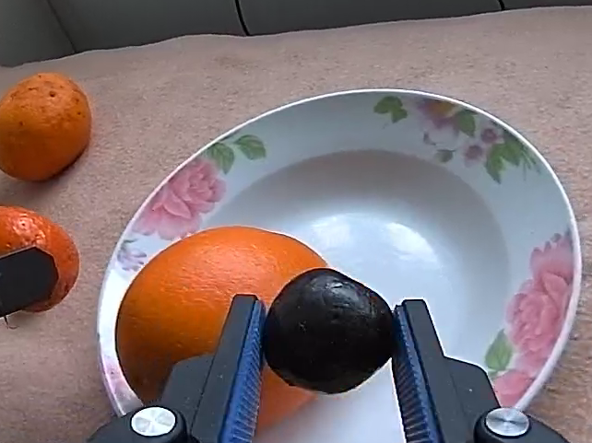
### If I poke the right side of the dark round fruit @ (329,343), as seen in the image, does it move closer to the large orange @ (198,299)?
yes

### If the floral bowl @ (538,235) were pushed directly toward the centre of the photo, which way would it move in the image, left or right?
left

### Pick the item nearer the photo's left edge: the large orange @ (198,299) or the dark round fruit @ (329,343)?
the large orange

